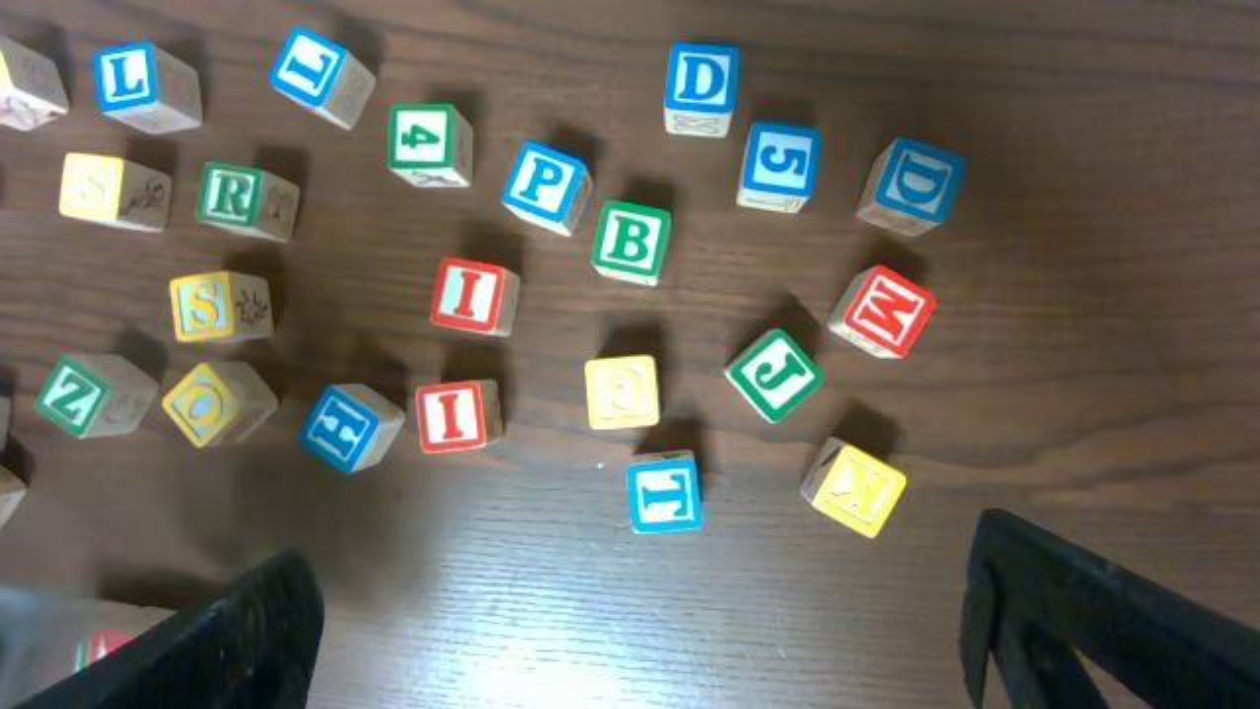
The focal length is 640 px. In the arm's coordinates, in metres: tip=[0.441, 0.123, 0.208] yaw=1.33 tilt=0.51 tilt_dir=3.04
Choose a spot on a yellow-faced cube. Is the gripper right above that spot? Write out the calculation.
Yellow-faced cube: pixel (623, 402)
Where the gripper would land: (657, 462)
Error right in the image ≈ -0.015 m
Error up in the image ≈ 0.026 m
Image right, in the arm's axes = (cos(yaw), sin(yaw)) = (cos(1.33), sin(1.33)) = (0.238, 0.971)
Image up, in the arm's axes = (-sin(yaw), cos(yaw)) = (-0.971, 0.238)
Move = error right * image right + error up * image up = -0.015 * (0.238, 0.971) + 0.026 * (-0.971, 0.238) = (-0.029, -0.008) m
New position = tip + move = (0.441, 0.123) + (-0.029, -0.008) = (0.412, 0.115) m
Length of the move = sqrt((-0.029)^2 + (-0.008)^2) = 0.030 m
Lined up (within 0.02 m)? 0.030 >= 0.02, so no
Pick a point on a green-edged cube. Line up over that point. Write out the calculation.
Green-edged cube: pixel (632, 235)
Where the gripper would land: (657, 462)
Error right in the image ≈ -0.011 m
Error up in the image ≈ 0.098 m
Image right, in the arm's axes = (cos(yaw), sin(yaw)) = (cos(1.33), sin(1.33)) = (0.238, 0.971)
Image up, in the arm's axes = (-sin(yaw), cos(yaw)) = (-0.971, 0.238)
Move = error right * image right + error up * image up = -0.011 * (0.238, 0.971) + 0.098 * (-0.971, 0.238) = (-0.098, 0.013) m
New position = tip + move = (0.441, 0.123) + (-0.098, 0.013) = (0.343, 0.136) m
Length of the move = sqrt((-0.098)^2 + 0.013^2) = 0.099 m
Already lined up (within 0.02 m)? 0.099 >= 0.02, so no
